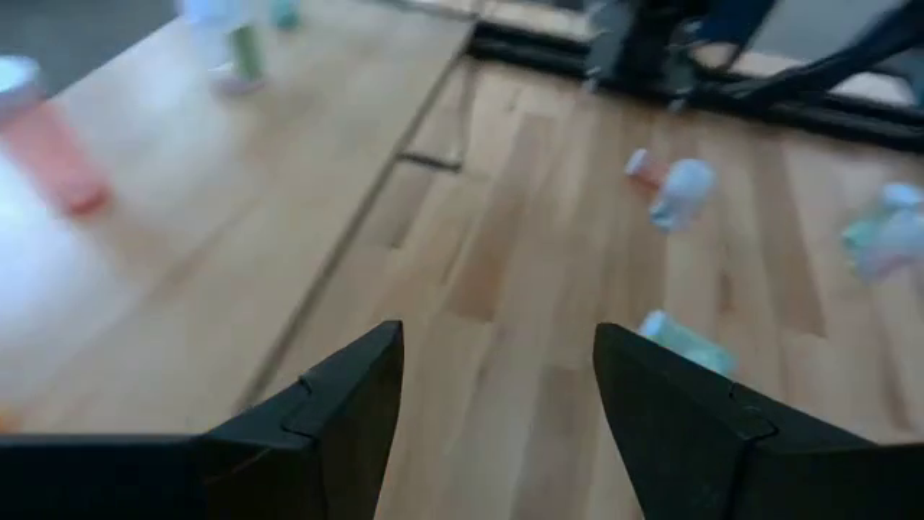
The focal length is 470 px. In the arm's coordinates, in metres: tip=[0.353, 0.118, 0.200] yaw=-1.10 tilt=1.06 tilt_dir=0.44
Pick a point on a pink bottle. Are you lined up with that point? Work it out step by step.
Pink bottle: at (36, 136)
Going straight down, the gripper lands: below the picture
Offset right in the picture ~ -0.180 m
Offset up in the picture ~ 0.101 m
Picture right, in the arm's axes = (cos(yaw), sin(yaw)) = (cos(-1.10), sin(-1.10)) = (0.454, -0.891)
Picture up, in the arm's axes = (-sin(yaw), cos(yaw)) = (0.891, 0.454)
Move = offset right * picture right + offset up * picture up = -0.180 * (0.454, -0.891) + 0.101 * (0.891, 0.454) = (0.008, 0.206) m
Target = tip + move = (0.353, 0.118) + (0.008, 0.206) = (0.361, 0.324) m
Distance to move = sqrt(0.008**2 + 0.206**2) = 0.206 m
Lined up (within 0.02 m)? 0.206 >= 0.02, so no
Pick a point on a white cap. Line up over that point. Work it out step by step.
White cap: at (26, 94)
Going straight down, the gripper lands: below the picture
Offset right in the picture ~ -0.175 m
Offset up in the picture ~ 0.104 m
Picture right, in the arm's axes = (cos(yaw), sin(yaw)) = (cos(-1.10), sin(-1.10)) = (0.454, -0.891)
Picture up, in the arm's axes = (-sin(yaw), cos(yaw)) = (0.891, 0.454)
Move = offset right * picture right + offset up * picture up = -0.175 * (0.454, -0.891) + 0.104 * (0.891, 0.454) = (0.013, 0.203) m
Target = tip + move = (0.353, 0.118) + (0.013, 0.203) = (0.366, 0.321) m
Distance to move = sqrt(0.013**2 + 0.203**2) = 0.203 m
Lined up already (within 0.02 m)? 0.203 >= 0.02, so no
